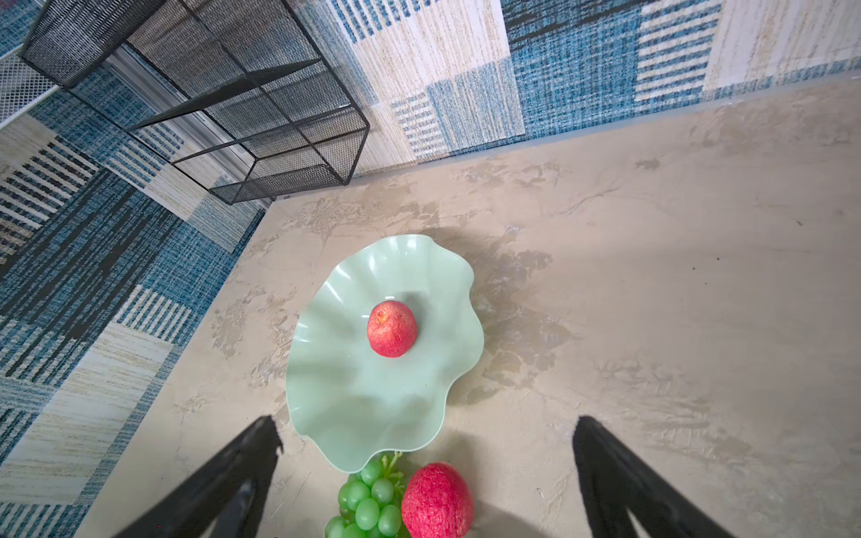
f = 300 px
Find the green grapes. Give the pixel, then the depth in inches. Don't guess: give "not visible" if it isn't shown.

x=368, y=503, 9.2 inches

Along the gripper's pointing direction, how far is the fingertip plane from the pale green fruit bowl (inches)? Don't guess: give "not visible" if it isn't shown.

6.4 inches

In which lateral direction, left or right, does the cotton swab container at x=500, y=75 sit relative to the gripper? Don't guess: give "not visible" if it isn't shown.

not visible

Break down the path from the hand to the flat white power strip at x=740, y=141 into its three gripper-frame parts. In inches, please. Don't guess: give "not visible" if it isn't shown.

not visible

